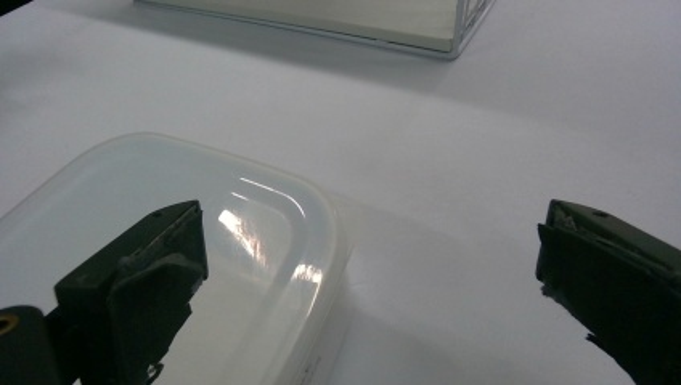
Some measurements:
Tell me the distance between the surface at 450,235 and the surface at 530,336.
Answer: 5.4 cm
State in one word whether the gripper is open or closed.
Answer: Open
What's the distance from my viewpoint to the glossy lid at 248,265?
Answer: 17.9 cm
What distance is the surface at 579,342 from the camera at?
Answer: 13.8 cm
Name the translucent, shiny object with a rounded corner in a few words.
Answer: A plastic container with a lid
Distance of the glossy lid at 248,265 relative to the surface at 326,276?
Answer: 4.2 cm
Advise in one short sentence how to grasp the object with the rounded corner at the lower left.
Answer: Grip it gently by its edge, since its smooth surface could slip or flex.
